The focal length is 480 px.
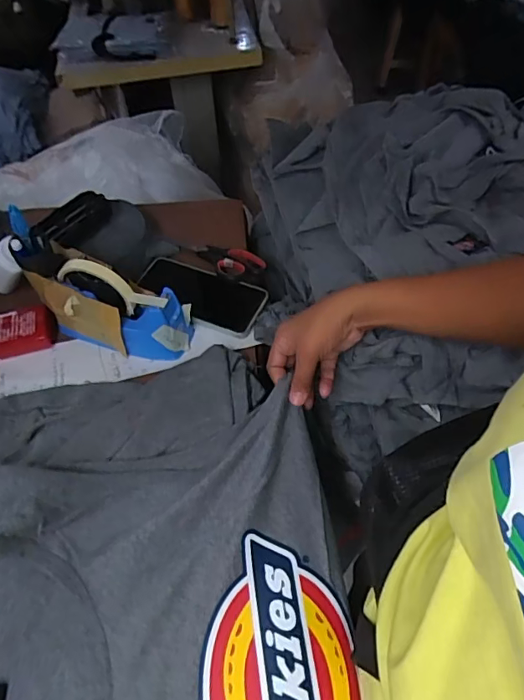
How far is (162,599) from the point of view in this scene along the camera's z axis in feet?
1.29

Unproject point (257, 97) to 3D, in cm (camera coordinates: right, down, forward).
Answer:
(-1.2, -64.6, 126.6)

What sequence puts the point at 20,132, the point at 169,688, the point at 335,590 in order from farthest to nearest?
the point at 20,132 > the point at 335,590 > the point at 169,688

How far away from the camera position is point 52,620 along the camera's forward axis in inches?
15.39

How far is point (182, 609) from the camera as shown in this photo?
1.295 ft

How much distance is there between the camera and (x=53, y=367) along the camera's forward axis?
561 millimetres

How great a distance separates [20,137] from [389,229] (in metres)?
1.52

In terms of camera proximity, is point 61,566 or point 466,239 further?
point 466,239

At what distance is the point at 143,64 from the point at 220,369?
40.52 inches

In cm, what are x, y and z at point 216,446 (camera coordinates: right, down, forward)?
(-4.6, 9.7, 47.9)

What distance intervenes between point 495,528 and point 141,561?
1.030ft

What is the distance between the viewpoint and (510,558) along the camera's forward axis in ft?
0.59

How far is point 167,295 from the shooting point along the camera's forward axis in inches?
21.08

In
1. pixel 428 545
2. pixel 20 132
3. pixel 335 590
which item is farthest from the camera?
pixel 20 132

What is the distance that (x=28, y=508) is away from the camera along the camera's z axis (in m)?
0.41

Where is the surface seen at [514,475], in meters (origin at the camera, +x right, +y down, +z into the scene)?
(0.099, 0.049, 0.189)

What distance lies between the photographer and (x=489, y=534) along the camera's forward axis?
19.6 cm

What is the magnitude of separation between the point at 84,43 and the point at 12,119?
50.0 cm

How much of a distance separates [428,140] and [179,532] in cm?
59.0

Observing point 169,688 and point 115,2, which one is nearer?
point 169,688

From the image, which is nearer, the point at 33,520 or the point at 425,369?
the point at 33,520

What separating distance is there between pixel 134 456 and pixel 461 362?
345mm

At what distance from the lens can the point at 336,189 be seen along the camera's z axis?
66.3cm
